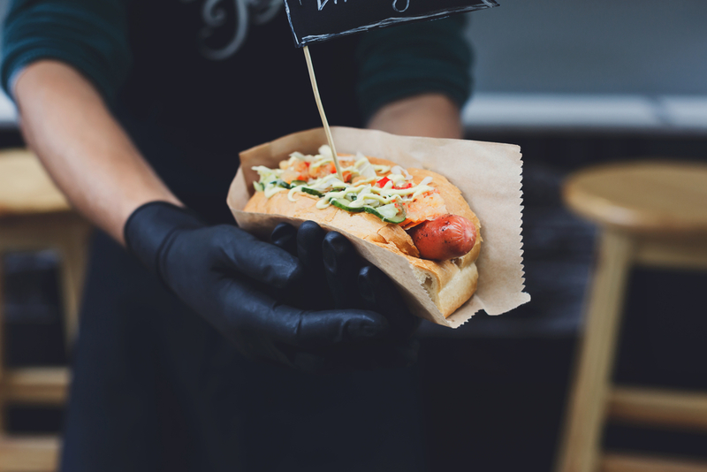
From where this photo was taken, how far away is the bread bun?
436 mm
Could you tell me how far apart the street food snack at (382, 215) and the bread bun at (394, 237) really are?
17 mm
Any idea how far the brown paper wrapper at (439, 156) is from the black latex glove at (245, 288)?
160 mm
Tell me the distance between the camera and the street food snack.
430 mm
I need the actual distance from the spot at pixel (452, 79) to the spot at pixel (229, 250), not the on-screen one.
281 mm
